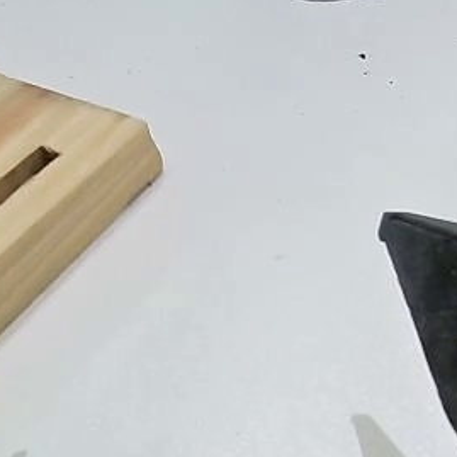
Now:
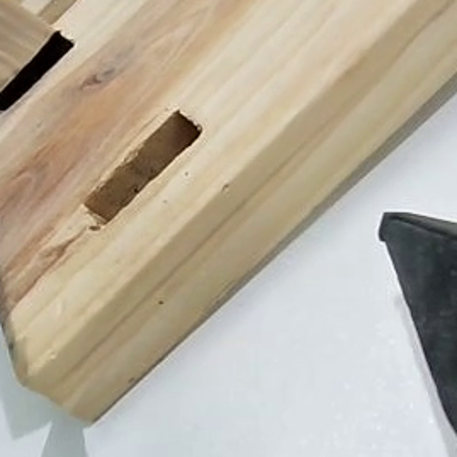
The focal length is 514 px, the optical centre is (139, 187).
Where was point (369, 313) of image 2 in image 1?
[20, 450]
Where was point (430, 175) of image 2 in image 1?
[91, 345]
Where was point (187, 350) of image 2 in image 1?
out of view
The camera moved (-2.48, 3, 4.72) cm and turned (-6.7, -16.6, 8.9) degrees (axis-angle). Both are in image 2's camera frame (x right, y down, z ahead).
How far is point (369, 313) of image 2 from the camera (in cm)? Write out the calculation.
Match in image 1: (20, 450)
Lens distortion: small
With the camera's turn undone = (20, 450) rotated by (6.7, 16.6, -8.9) degrees = (208, 378)
Disparity in x = 208 - 369 = -161 px
Pixels from centre = 208 - 139 = 69 px
Depth = (focal length · move right - pixels from centre · move ahead) / disparity = (514 · (-2.48) - 69 · 4.72) / (-161) = (-1274.72 - 325.68) / (-161) = -1600.4 / (-161) = 9.9 cm
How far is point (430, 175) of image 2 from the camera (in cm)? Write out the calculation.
Match in image 1: (91, 345)
Lens distortion: small
With the camera's turn undone = (91, 345) rotated by (6.7, 16.6, -8.9) degrees = (261, 278)
Disparity in x = 261 - 430 = -169 px
Pixels from centre = 261 - 139 = 122 px
Depth = (focal length · move right - pixels from centre · move ahead) / disparity = (514 · (-2.48) - 122 · 4.72) / (-169) = (-1274.72 - 575.84) / (-169) = -1850.56 / (-169) = 11.0 cm
